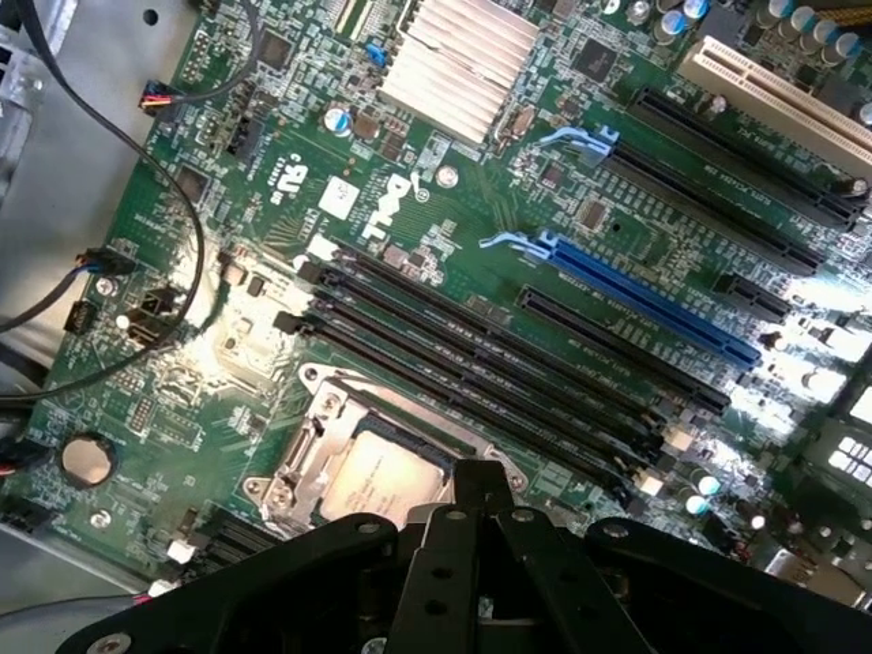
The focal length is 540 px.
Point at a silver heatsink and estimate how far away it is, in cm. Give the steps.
Position in the image: (465, 51)
Edges: (405, 35), (510, 87)
Size in pixels = sqrt((510 - 405)^2 + (87 - 35)^2) = 117 px
Physical size ≈ 4.1 cm
Distance from the camera = focal length * physical size / size in pixels = 540 * 4.1 / 117 = 18.9 cm
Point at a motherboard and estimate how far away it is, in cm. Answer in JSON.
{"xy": [552, 239], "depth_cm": 18.8}
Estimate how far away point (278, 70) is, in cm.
19.5
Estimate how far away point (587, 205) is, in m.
0.20
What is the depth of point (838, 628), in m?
0.07
